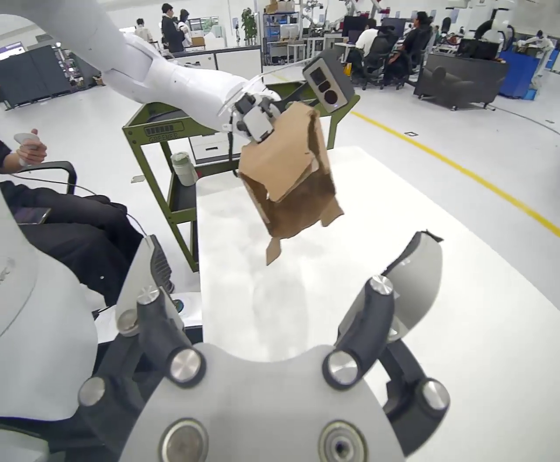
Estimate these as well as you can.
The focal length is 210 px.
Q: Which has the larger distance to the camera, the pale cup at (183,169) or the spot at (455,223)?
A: pale cup at (183,169)
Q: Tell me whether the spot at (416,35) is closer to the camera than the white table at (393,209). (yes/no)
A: no
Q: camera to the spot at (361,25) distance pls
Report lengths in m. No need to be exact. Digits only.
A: 3.6
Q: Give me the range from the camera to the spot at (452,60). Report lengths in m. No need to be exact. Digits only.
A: 2.8
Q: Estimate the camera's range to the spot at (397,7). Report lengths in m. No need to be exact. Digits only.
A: 4.2
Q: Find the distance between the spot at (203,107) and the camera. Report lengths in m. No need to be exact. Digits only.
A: 0.4
